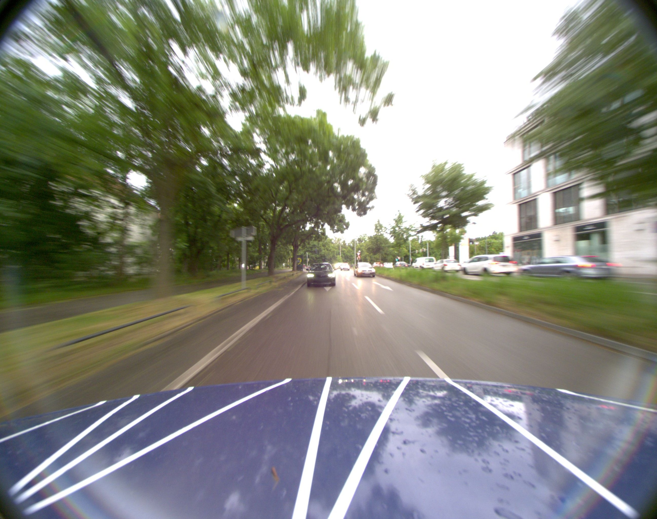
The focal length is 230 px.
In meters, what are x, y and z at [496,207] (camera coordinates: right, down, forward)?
(8.77, -2.85, 12.15)

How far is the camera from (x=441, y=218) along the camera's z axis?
40.2ft

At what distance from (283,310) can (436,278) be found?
8.98m

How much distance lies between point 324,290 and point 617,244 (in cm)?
2286

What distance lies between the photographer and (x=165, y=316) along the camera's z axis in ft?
19.0

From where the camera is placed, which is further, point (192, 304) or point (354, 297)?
point (354, 297)

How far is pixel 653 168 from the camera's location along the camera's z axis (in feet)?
15.4

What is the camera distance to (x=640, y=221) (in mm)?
16274

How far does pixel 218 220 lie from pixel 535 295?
21044 mm

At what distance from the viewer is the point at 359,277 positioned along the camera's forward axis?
71.5 feet

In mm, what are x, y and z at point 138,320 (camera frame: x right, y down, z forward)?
(-4491, 1361, 5409)

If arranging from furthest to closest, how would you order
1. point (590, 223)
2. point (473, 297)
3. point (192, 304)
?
point (590, 223)
point (473, 297)
point (192, 304)

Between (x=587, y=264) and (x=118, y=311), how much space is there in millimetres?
18582

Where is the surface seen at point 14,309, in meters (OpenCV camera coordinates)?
(-8.95, 1.36, 6.56)

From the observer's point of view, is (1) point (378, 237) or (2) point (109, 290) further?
(1) point (378, 237)

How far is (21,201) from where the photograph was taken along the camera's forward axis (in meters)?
9.66

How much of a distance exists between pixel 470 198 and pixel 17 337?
15210mm

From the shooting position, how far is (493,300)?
716 cm

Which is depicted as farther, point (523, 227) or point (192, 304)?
point (523, 227)

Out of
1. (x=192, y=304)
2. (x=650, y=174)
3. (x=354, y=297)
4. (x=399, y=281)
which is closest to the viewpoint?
(x=650, y=174)

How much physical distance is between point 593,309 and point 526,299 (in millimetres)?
1575

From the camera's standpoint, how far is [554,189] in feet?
74.8

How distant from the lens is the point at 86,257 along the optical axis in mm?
9218
